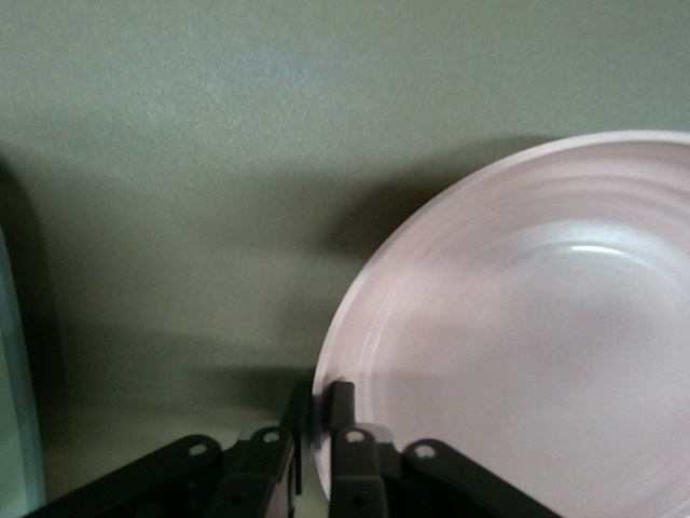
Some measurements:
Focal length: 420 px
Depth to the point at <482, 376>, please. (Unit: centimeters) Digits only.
15.9

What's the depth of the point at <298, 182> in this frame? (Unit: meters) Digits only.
0.151

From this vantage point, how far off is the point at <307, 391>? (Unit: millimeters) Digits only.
156

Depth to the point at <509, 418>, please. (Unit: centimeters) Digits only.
16.3

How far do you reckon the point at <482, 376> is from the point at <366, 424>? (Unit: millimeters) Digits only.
53

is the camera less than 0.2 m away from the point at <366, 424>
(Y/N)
Y.

